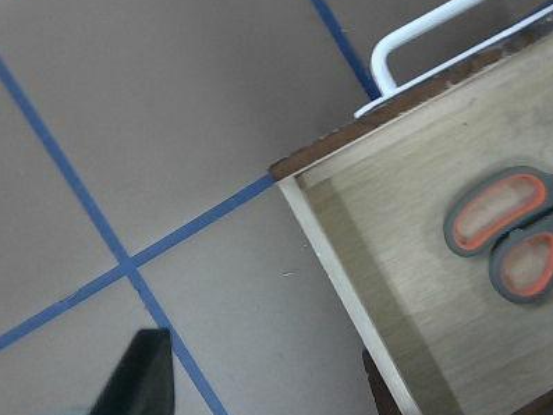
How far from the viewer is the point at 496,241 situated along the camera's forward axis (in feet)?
1.303

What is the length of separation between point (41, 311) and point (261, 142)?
0.731 ft

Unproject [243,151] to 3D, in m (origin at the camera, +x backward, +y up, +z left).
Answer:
(-0.522, 0.045, 0.027)

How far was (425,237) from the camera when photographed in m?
0.402

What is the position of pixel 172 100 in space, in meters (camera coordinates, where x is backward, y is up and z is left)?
(-0.518, 0.085, 0.083)

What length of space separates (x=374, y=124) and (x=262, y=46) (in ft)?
0.657

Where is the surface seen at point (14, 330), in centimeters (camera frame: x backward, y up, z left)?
(-54.8, -9.8, 21.0)

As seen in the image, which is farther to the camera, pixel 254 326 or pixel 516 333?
pixel 254 326

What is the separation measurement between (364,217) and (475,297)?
8.6cm

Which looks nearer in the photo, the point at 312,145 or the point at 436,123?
the point at 312,145

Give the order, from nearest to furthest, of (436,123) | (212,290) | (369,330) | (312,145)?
(312,145) < (369,330) < (436,123) < (212,290)

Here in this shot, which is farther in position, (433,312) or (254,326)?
(254,326)

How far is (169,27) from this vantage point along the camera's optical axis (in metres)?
0.510

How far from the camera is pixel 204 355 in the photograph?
54.6cm

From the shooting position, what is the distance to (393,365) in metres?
0.371

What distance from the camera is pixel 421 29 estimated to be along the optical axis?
36.1cm

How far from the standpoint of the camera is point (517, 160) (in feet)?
1.294

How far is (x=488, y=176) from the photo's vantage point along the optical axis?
15.60 inches

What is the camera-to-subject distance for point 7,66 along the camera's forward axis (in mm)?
519

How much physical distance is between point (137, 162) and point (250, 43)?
130 mm

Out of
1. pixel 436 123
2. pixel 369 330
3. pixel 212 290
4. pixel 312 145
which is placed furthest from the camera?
pixel 212 290

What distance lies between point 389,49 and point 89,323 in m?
0.335

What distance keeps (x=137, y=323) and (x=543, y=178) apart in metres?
0.335
